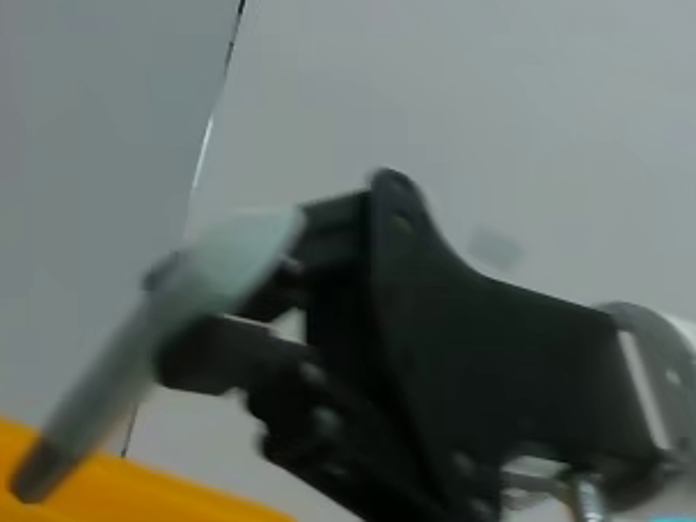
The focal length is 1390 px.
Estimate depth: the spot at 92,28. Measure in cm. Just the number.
75.9
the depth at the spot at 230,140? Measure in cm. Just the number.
92.0
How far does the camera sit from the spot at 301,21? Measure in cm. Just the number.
92.0
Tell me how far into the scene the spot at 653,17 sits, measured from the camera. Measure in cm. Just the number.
89.1
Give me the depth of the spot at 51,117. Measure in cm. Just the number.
74.2
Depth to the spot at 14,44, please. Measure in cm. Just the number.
69.6
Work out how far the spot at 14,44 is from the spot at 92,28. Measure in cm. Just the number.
7.2
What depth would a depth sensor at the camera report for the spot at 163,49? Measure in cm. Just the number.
83.8
